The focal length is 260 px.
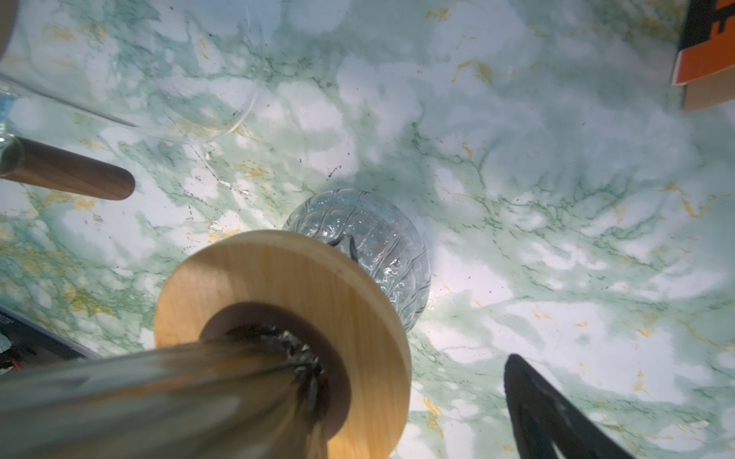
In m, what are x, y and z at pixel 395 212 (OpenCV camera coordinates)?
(0.005, -0.007, 0.175)

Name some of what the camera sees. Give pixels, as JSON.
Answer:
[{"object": "ribbed glass cup", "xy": [382, 246]}, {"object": "dark wooden handle", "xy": [72, 175]}]

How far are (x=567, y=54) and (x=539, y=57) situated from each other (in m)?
0.014

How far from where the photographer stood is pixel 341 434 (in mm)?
94

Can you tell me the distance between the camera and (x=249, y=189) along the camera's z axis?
0.196 metres

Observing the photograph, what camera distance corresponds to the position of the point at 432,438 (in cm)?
22.9

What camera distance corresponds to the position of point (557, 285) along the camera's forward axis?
17.5cm

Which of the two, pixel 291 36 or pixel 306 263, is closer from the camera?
pixel 306 263

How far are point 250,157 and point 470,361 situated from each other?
0.223m

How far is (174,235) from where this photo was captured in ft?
0.721

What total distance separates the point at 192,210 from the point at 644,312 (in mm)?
340

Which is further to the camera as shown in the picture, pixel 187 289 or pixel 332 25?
pixel 332 25

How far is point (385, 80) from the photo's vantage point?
0.526ft

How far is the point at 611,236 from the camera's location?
16.2cm

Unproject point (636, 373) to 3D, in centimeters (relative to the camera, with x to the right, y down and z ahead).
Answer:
(17.5, 10.1, 18.2)

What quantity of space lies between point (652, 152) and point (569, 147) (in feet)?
0.143

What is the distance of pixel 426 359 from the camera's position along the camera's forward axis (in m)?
0.208
